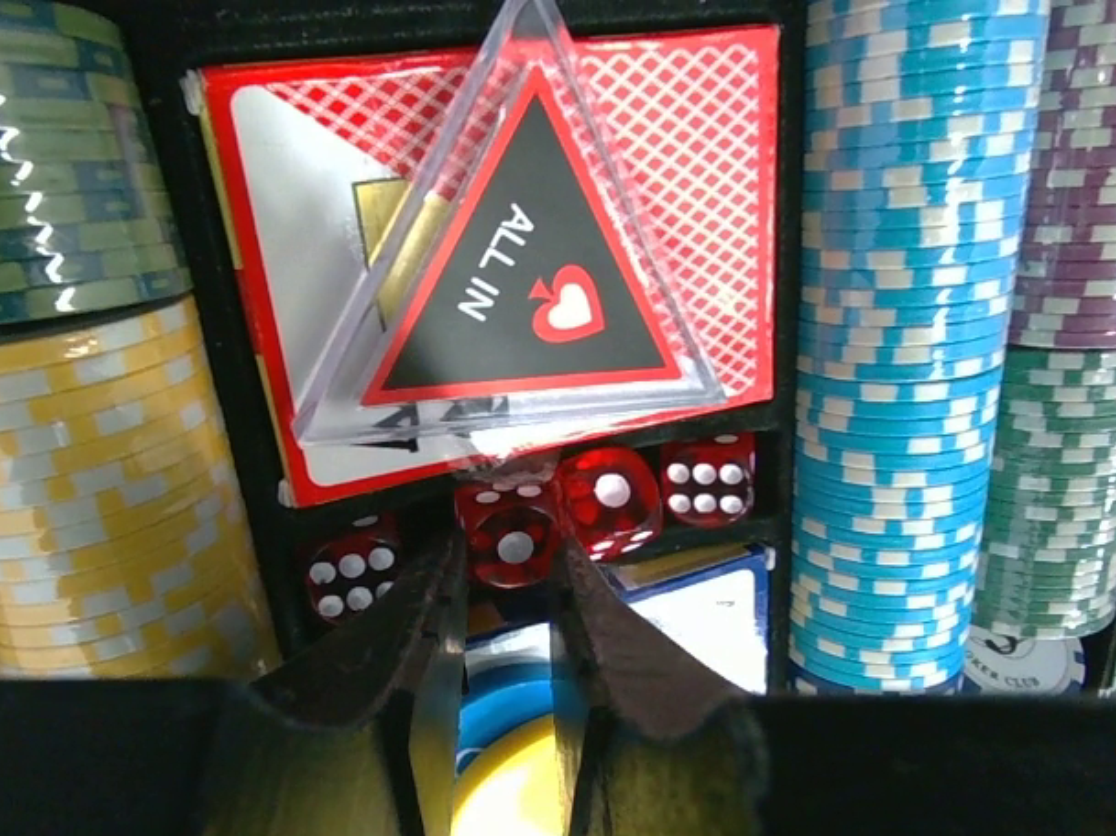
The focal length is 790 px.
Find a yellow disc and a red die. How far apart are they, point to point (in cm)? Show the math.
Yellow disc: pixel (8, 358), depth ~ 9.1 cm
Red die: pixel (710, 466), depth ~ 15.4 cm
Offset across the image ~ 9.8 cm
Depth offset = 15.4 - 9.1 = 6.3 cm
Distance = sqrt(offset across the image**2 + depth offset**2) = sqrt(9.8**2 + 6.3**2) = 11.7 cm
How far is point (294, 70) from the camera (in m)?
0.11
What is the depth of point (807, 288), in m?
0.14
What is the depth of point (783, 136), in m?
0.14
